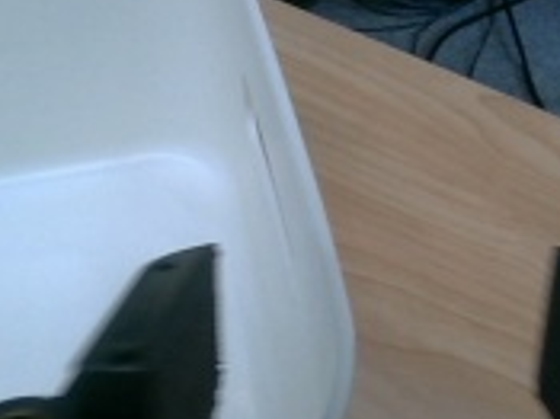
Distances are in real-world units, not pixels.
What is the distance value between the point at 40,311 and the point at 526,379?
154mm

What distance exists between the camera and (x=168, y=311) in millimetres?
80

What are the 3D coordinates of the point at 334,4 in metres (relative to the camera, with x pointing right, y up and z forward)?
(0.113, 0.413, 1.453)

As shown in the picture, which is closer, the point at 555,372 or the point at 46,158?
the point at 555,372

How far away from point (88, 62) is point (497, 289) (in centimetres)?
15.9

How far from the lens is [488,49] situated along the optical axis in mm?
1390

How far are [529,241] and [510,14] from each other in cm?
135.7

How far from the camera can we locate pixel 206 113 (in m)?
0.260

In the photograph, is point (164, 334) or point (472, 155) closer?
point (164, 334)

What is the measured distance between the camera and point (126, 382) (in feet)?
0.227

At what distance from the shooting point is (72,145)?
26.5cm

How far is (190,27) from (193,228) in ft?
0.223

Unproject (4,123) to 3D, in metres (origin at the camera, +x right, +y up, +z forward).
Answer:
(-0.097, 0.030, 0.255)

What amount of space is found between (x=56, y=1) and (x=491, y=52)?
4.156ft

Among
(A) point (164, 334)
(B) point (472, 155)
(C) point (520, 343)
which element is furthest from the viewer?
(B) point (472, 155)

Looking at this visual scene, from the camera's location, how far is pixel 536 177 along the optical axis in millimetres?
261

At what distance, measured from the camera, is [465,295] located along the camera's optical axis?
0.224m

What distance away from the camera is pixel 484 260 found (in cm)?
23.4

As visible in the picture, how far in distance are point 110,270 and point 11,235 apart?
4.0 cm

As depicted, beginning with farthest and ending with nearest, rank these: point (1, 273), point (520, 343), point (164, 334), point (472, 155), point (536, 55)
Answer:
point (536, 55) > point (472, 155) > point (1, 273) > point (520, 343) > point (164, 334)

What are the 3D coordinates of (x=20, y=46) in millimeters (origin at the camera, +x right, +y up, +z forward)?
(-86, 54, 241)

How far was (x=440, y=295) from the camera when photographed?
0.737ft
